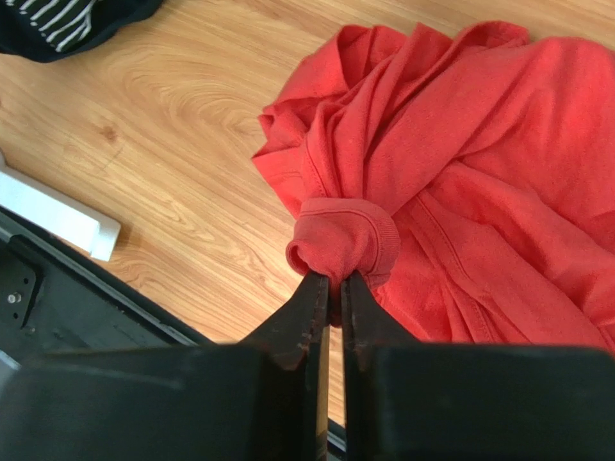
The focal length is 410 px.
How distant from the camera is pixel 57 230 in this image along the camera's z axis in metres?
0.376

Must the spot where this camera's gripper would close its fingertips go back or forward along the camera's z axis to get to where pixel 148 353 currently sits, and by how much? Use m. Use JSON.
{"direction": "back", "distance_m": 0.114}

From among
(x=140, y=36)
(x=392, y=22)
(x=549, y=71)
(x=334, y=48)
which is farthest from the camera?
(x=140, y=36)

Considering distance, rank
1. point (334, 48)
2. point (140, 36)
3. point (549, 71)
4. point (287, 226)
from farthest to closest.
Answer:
point (140, 36) → point (287, 226) → point (334, 48) → point (549, 71)

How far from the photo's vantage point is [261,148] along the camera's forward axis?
0.292m

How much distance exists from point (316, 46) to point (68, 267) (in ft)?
1.022

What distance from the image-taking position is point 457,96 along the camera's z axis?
211 millimetres

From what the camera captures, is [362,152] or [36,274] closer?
[362,152]

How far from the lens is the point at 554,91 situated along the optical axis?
0.662 feet

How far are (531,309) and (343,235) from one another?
12.6 centimetres

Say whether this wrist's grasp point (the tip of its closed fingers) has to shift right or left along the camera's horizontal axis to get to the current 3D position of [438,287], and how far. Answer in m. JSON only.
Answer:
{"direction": "right", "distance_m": 0.063}

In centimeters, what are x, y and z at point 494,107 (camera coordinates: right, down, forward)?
(9.8, -6.4, 20.8)

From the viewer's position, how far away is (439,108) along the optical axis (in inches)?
8.35

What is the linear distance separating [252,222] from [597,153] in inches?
9.34

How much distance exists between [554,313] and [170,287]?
29.8 centimetres

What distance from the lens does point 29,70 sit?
396 millimetres

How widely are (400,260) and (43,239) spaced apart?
14.33 inches

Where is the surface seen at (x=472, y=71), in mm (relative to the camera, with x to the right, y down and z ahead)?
(88, -85, 212)

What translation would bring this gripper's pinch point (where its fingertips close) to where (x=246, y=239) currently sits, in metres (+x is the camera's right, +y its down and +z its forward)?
(-0.059, -0.010, 0.189)

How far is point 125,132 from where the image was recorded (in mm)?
367

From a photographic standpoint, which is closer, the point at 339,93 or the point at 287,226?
the point at 339,93

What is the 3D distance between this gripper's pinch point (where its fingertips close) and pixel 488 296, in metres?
0.104

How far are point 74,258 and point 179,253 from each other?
0.121 m

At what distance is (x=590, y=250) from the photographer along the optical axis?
0.642 ft

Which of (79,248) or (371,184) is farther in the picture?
(79,248)

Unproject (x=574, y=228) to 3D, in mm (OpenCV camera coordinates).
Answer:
(136, -1, 199)

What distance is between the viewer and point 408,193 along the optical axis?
0.216 metres
